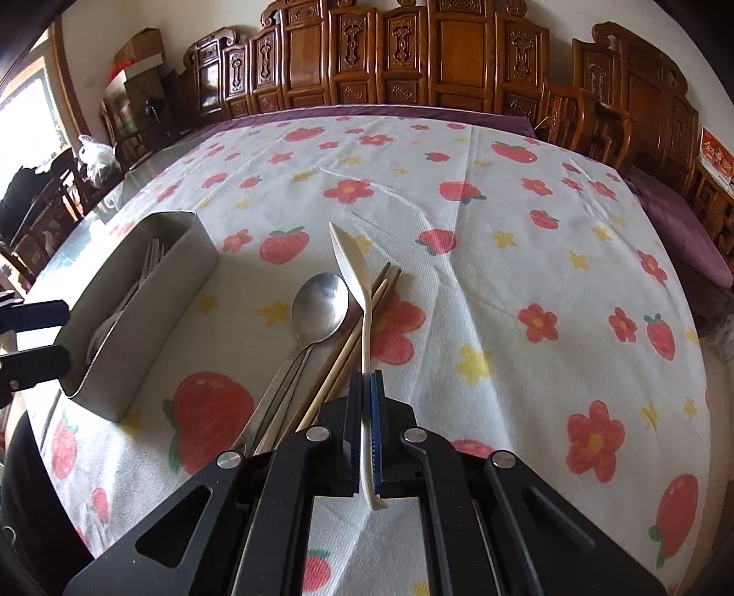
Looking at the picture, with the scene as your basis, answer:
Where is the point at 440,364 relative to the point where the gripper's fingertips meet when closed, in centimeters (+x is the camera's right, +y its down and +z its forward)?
(4.6, -0.2, 4.4)

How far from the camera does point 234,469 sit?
0.062 meters

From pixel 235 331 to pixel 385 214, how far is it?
178 mm

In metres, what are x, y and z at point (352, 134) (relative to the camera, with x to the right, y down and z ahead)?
(-0.024, -0.309, 0.429)

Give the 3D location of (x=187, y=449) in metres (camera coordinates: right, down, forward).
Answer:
(-0.122, 0.096, 0.148)

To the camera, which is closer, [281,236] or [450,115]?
[281,236]

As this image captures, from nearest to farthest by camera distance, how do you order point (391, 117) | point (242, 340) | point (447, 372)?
point (447, 372)
point (242, 340)
point (391, 117)

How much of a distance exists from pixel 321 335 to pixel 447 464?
0.451 ft

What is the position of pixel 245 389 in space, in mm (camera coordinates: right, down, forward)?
(-81, 54, 174)

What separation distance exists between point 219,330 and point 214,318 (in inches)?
0.60

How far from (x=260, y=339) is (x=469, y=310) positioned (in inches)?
6.03

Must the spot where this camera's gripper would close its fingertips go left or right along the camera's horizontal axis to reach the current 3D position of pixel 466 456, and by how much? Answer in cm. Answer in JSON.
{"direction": "right", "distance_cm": 3.0}

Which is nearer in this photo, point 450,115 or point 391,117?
point 391,117

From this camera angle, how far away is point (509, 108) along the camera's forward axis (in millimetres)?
782

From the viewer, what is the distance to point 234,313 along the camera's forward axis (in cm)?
21.4

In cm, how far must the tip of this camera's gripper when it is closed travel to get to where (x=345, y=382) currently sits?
4.5

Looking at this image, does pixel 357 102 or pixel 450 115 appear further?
pixel 357 102

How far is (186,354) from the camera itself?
0.639 feet

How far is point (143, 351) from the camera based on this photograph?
17.9 centimetres

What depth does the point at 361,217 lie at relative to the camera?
0.269 metres

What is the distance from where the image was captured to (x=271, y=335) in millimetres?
198

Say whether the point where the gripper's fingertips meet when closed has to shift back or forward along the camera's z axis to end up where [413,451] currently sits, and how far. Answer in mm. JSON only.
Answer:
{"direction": "back", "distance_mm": 55}

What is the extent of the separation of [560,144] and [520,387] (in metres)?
0.764

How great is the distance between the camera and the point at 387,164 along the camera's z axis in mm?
337

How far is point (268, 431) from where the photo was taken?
0.156m

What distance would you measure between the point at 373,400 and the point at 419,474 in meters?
0.035

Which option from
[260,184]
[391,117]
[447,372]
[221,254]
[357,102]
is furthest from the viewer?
[357,102]
